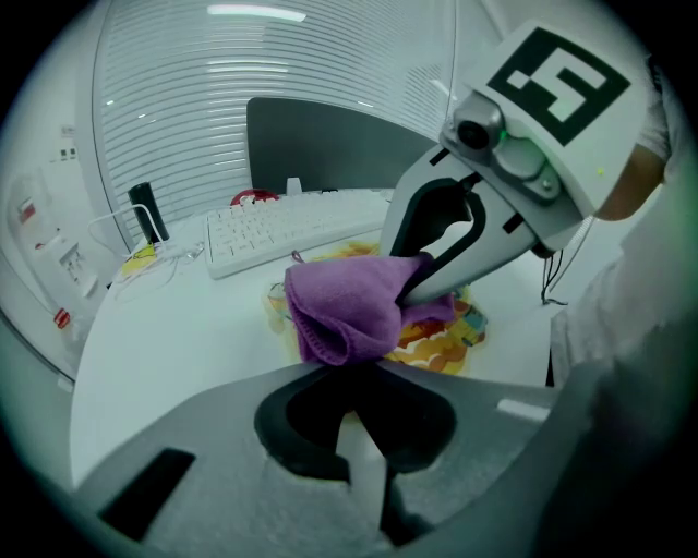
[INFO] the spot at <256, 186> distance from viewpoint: 35 cm
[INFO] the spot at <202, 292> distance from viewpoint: 14 cm
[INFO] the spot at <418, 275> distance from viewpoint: 12 cm
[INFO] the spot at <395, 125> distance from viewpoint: 43 cm
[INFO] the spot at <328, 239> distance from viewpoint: 23 cm
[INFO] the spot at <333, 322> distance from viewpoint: 11 cm
